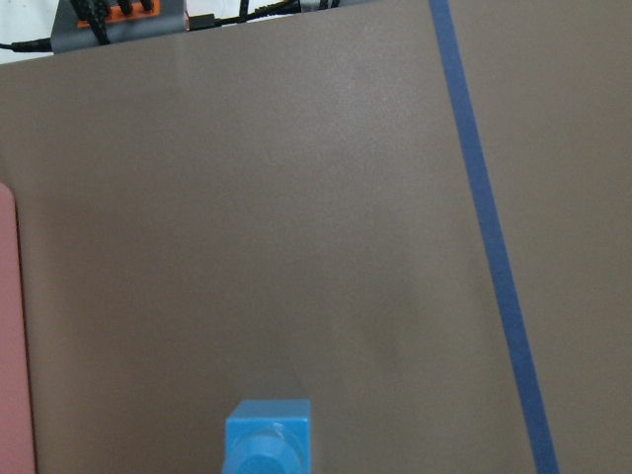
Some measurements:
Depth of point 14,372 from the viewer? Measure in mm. roughly 192mm
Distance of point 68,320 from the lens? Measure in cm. roughly 21.0cm
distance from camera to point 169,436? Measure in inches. roughly 7.9in
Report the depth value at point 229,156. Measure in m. roughly 0.225m
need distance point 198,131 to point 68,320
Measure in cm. roughly 10.8cm
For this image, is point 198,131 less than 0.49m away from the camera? yes
